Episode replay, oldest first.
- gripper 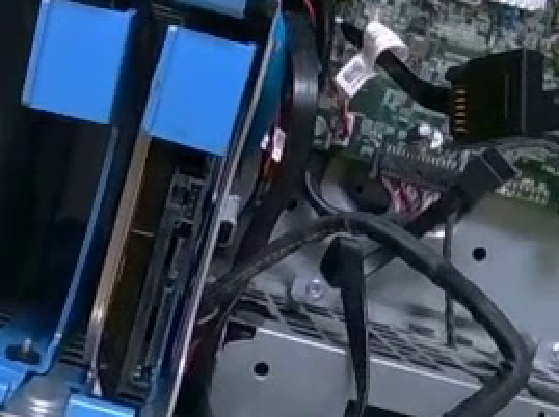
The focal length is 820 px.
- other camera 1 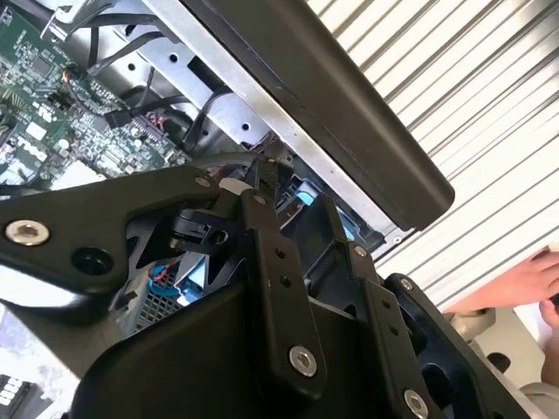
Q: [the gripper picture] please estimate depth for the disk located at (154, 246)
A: 8 inches.
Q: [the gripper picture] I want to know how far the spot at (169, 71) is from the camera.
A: 7 inches.
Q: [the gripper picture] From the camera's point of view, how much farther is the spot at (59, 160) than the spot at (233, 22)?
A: 5 inches.
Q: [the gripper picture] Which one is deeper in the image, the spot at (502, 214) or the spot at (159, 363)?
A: The spot at (502, 214).
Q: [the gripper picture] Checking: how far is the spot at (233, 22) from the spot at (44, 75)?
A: 2 inches.
